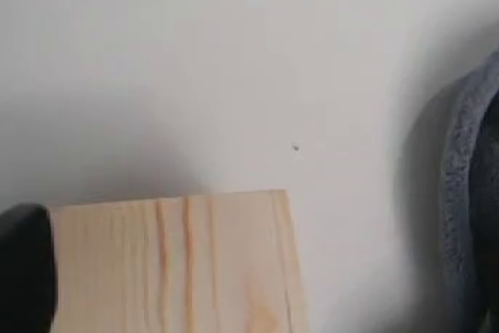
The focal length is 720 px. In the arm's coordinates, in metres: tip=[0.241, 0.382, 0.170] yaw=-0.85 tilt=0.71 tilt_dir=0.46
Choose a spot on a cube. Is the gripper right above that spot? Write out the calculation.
Cube: at (178, 327)
Going straight down, the gripper lands at: (189, 310)
Error right in the image: about -0.003 m
Error up in the image: about -0.005 m
Image right, in the arm's axes = (cos(yaw), sin(yaw)) = (cos(-0.85), sin(-0.85)) = (0.660, -0.751)
Image up, in the arm's axes = (-sin(yaw), cos(yaw)) = (0.751, 0.660)
Move = error right * image right + error up * image up = -0.003 * (0.660, -0.751) + (-0.005) * (0.751, 0.660) = (-0.006, -0.001) m
Target = tip + move = (0.241, 0.382) + (-0.006, -0.001) = (0.235, 0.381) m
Distance to move = sqrt((-0.006)^2 + (-0.001)^2) = 0.006 m
Lined up (within 0.02 m)? 0.006 < 0.02, so yes
